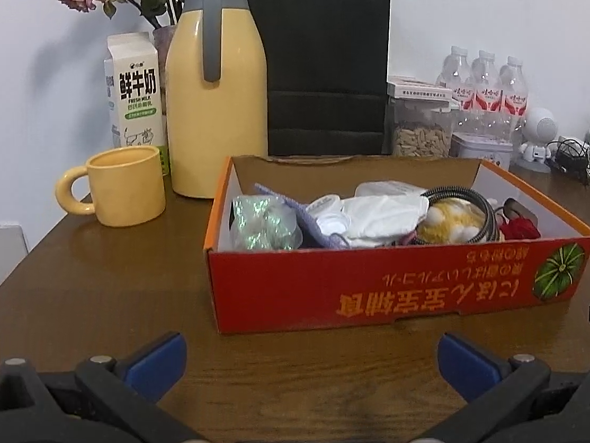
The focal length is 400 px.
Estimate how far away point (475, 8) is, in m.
0.634
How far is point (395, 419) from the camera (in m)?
0.215
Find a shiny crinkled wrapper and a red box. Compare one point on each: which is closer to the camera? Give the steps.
Shiny crinkled wrapper: at (263, 224), depth: about 30.6 cm
Red box: at (400, 292), depth: about 27.7 cm
Comparison: 27.7 < 30.6
Closer to the camera: red box
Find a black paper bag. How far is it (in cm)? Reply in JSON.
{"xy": [325, 63], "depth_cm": 57.9}
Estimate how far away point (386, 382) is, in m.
0.242
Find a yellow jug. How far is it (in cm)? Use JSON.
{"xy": [214, 94], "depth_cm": 44.7}
